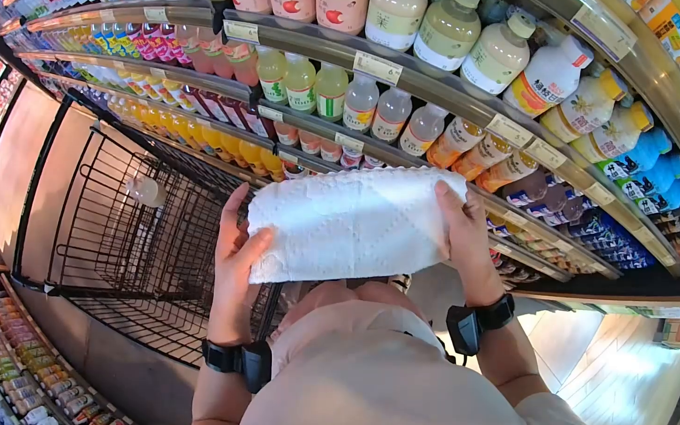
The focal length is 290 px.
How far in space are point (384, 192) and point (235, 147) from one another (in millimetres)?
865

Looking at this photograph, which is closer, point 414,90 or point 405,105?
point 414,90

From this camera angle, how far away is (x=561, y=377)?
3.650 ft

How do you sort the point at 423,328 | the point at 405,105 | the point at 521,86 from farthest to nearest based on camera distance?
the point at 405,105 > the point at 423,328 > the point at 521,86

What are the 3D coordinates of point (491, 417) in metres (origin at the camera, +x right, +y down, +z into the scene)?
(0.128, 0.174, 0.171)

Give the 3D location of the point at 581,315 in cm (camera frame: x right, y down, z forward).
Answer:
(140.7, 59.7, 114.1)

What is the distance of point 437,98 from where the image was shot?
1.161 feet

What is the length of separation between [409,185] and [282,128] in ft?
1.815

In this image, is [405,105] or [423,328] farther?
[405,105]

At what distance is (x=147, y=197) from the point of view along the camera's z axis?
0.589 meters

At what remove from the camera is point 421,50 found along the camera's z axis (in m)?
0.310

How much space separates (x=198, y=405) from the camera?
28.3 centimetres

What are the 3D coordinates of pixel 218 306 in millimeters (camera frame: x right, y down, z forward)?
(-144, 110, 303)

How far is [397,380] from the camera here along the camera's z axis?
0.219 m

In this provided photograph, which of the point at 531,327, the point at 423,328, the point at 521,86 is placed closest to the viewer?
the point at 521,86

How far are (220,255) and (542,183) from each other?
1.869 feet

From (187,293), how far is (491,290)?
26.36 inches

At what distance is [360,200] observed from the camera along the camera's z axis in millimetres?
311

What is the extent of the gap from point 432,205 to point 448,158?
28.7 cm

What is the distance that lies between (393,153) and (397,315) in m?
0.332

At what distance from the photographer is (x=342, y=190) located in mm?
310

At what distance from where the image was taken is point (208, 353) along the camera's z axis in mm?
297

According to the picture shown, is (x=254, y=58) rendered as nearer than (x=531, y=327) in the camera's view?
Yes
